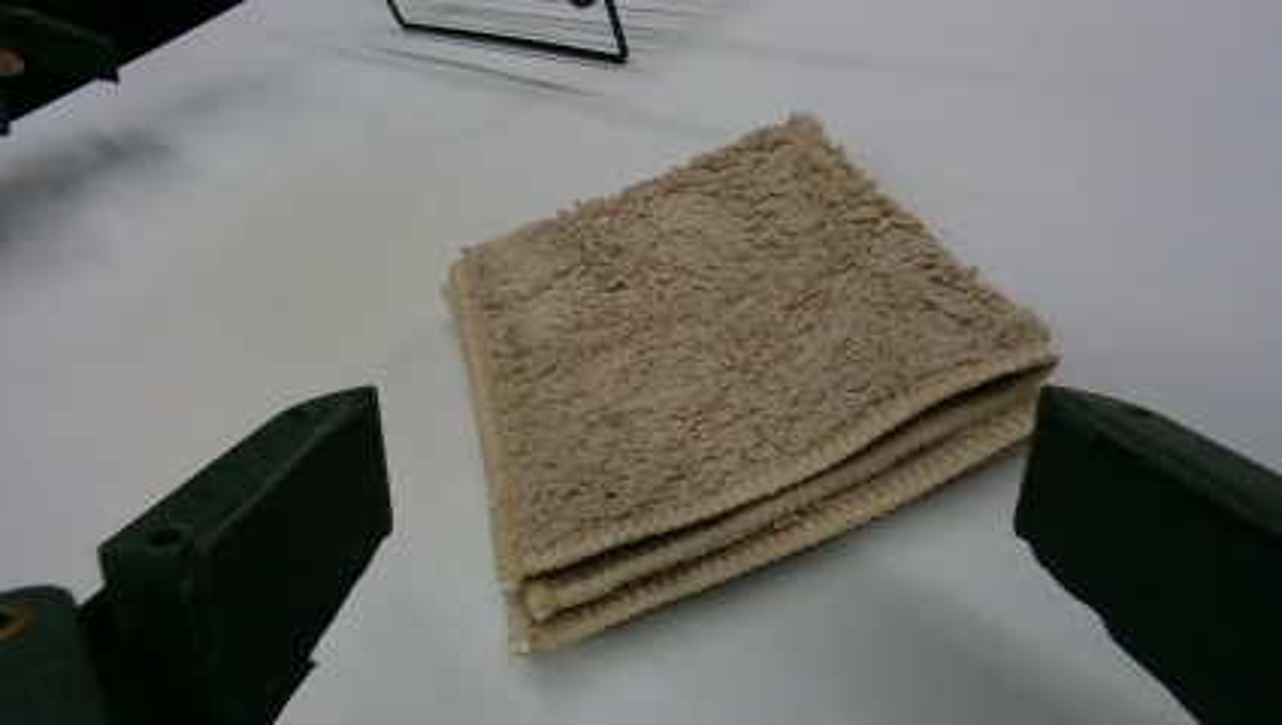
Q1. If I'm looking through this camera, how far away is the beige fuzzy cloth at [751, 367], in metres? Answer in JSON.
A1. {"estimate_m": 0.155}

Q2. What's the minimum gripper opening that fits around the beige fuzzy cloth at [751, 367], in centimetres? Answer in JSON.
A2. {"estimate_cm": 12.1}

